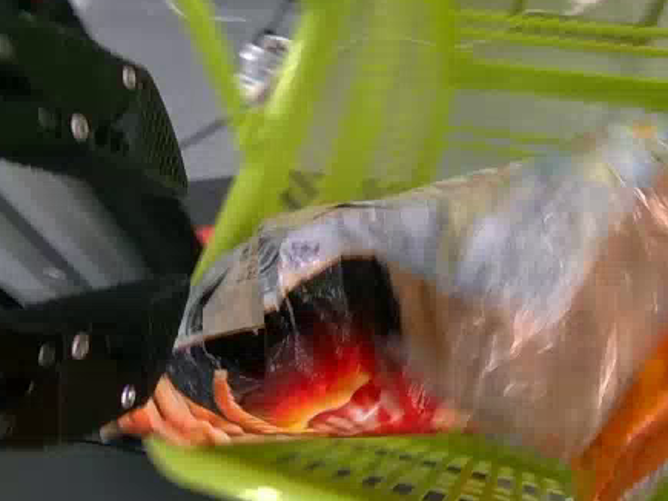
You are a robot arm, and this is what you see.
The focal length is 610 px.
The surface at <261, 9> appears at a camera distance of 1.528 m.
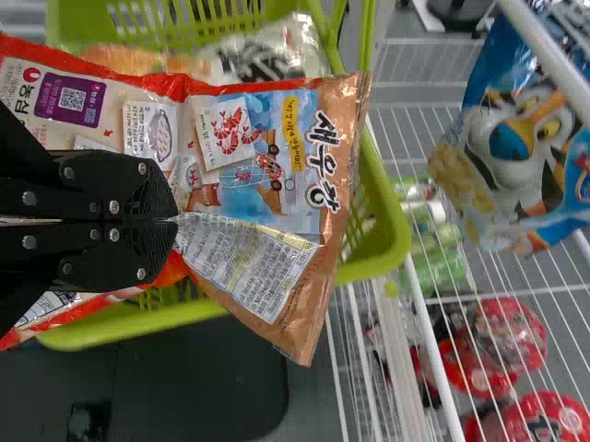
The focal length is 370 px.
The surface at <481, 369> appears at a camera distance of 0.530 m.
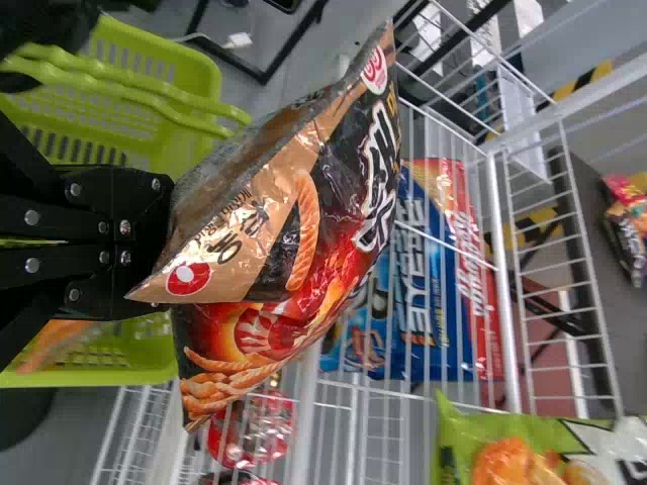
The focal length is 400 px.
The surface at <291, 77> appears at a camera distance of 1.722 m.
